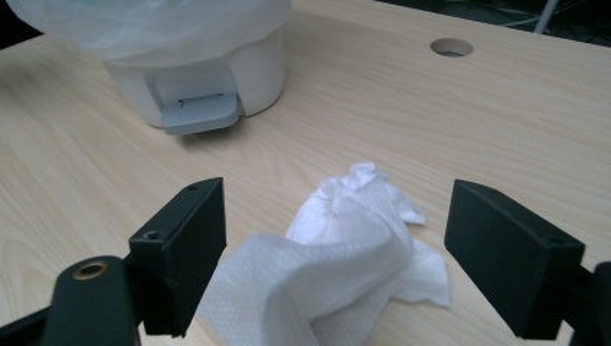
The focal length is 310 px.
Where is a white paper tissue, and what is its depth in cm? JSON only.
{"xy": [301, 289], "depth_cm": 14.3}
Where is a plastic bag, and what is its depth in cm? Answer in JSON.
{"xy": [136, 32], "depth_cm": 20.3}
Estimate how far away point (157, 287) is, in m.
0.07
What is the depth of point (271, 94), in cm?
31.1
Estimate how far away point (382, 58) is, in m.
0.37
